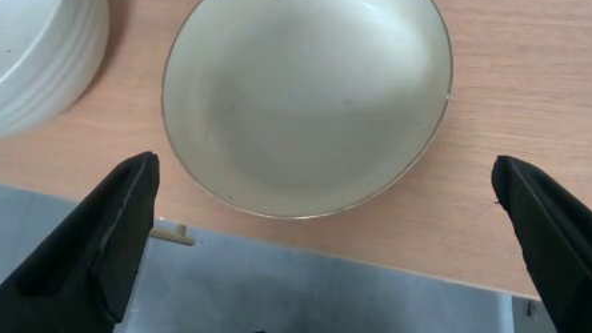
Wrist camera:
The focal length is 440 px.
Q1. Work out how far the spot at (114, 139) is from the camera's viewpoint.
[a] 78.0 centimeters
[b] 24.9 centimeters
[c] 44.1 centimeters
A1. [b]

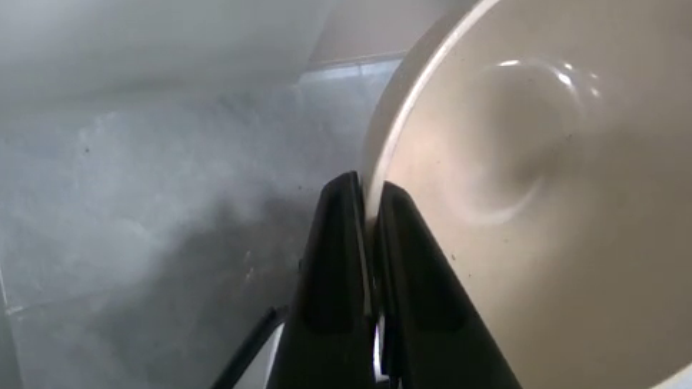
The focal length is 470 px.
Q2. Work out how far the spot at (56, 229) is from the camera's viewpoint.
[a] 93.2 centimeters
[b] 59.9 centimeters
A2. [b]

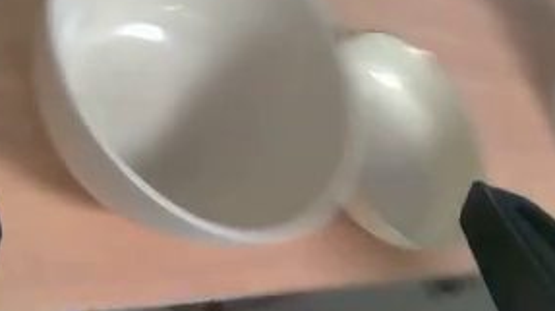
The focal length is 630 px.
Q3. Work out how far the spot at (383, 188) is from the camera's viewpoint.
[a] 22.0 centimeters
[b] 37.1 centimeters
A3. [b]

